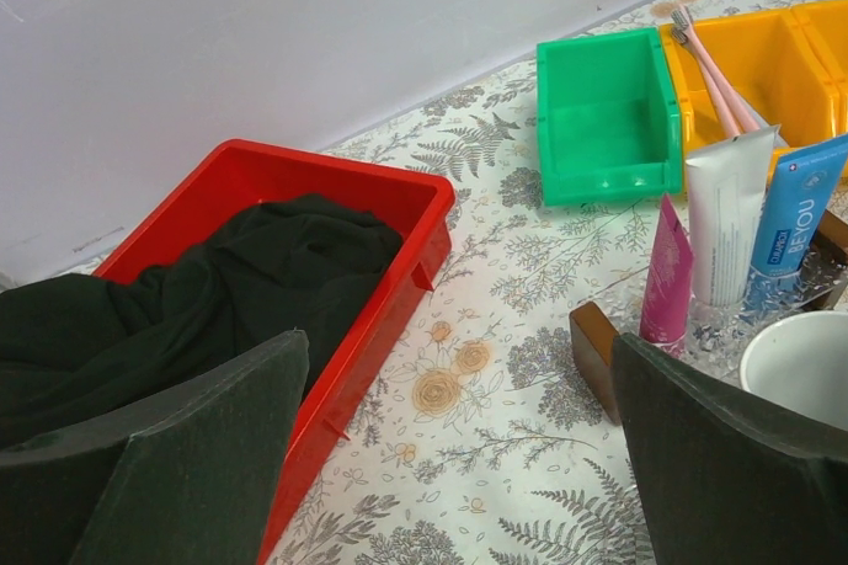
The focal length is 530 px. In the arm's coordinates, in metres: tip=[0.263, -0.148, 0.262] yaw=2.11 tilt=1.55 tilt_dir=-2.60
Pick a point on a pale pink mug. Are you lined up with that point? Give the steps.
Pale pink mug: pixel (832, 364)
Going straight down, the gripper lands at: (547, 543)
Offset right in the image ~ 0.172 m
Offset up in the image ~ 0.063 m
Image right, in the arm's axes = (cos(yaw), sin(yaw)) = (cos(2.11), sin(2.11)) = (-0.513, 0.858)
Image up, in the arm's axes = (-sin(yaw), cos(yaw)) = (-0.858, -0.513)
Move = offset right * image right + offset up * image up = 0.172 * (-0.513, 0.858) + 0.063 * (-0.858, -0.513) = (-0.142, 0.115) m
Goal = tip + move = (0.263, -0.148) + (-0.142, 0.115) = (0.121, -0.033) m
Length of the move = sqrt((-0.142)**2 + 0.115**2) = 0.183 m
Lined up (within 0.02 m)? 0.183 >= 0.02, so no
